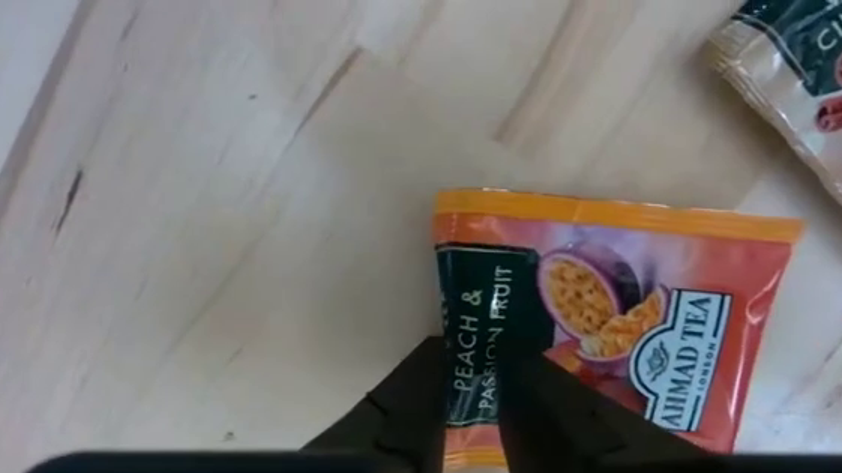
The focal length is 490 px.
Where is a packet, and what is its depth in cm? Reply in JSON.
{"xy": [625, 287], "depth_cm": 9.3}
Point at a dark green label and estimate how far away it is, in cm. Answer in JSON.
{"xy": [497, 323], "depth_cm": 9.3}
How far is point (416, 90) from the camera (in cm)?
8.8
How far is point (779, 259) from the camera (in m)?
0.095
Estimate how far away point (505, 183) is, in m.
0.094
